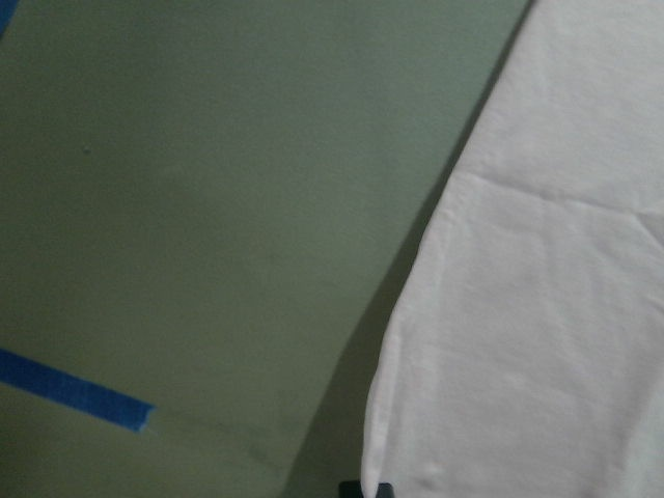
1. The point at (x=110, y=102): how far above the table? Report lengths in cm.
0.0 centimeters
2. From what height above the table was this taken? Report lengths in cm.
16.5 centimeters
